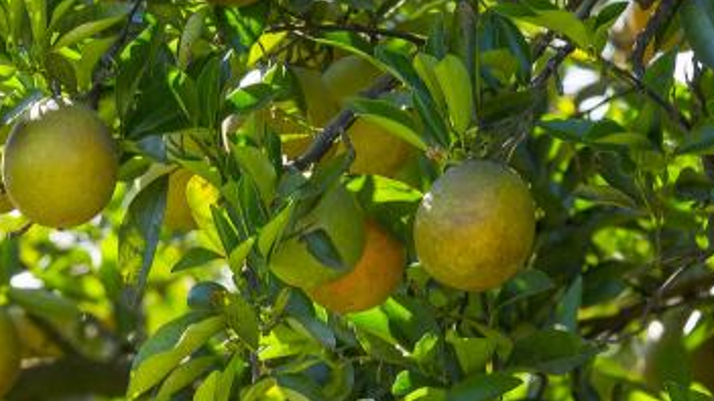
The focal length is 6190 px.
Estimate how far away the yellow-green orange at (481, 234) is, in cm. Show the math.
Opposite edges: (474, 159), (475, 292)
Physical size ≈ 7.6 cm
Apparent size = √((475 − 474)² + (292 − 159)²) = 133 px
Depth = focal length × physical size ÷ apparent size = 6190 × 7.6 ÷ 133 = 353.7 cm
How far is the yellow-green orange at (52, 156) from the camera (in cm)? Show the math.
Opposite edges: (58, 100), (58, 229)
Physical size ≈ 7.4 cm
Apparent size = 229 − 100 = 129 px
Depth = focal length × physical size ÷ apparent size = 6190 × 7.4 ÷ 129 = 355.1 cm
